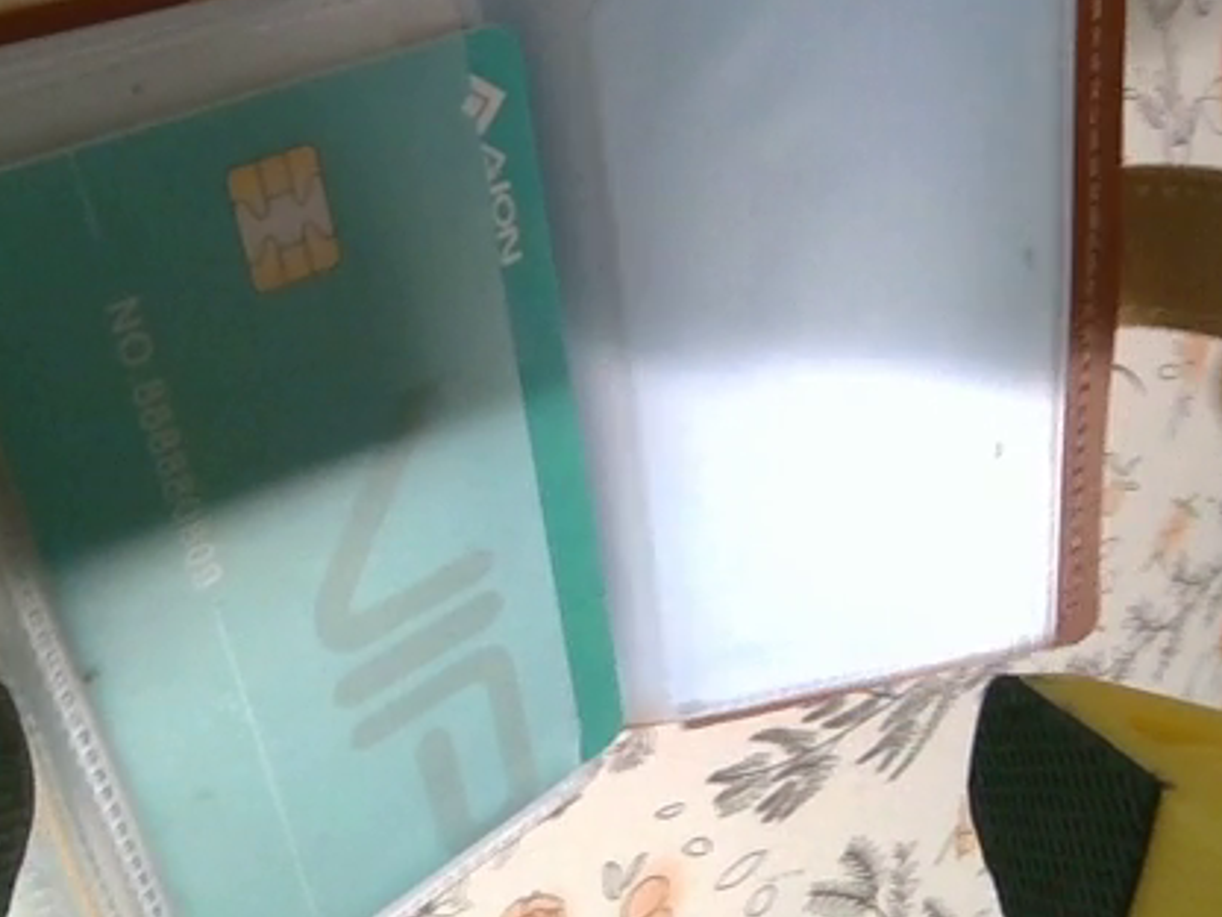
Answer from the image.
Input: The teal card at (292, 577) or the open card holder at (847, 254), farther from camera?
Output: open card holder
Input: What's the teal card at (292, 577)'s width? Give it in cm.
Output: 5.3
